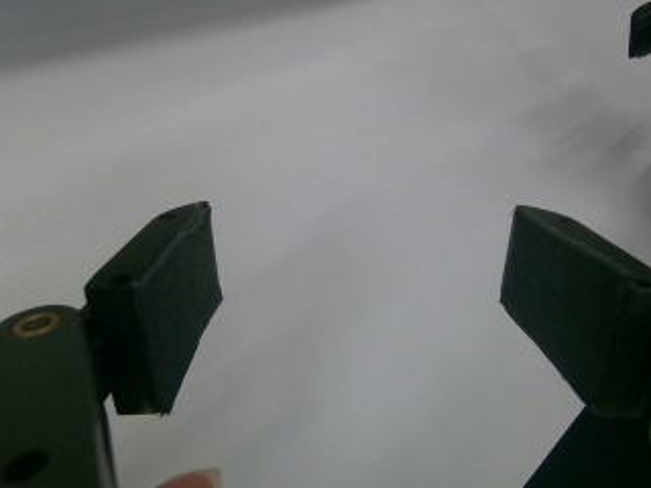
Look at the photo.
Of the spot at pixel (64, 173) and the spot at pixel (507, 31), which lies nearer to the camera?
spot at pixel (64, 173)
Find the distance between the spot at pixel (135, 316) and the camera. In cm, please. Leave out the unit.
7.3
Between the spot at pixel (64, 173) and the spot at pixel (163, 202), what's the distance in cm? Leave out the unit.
3.8
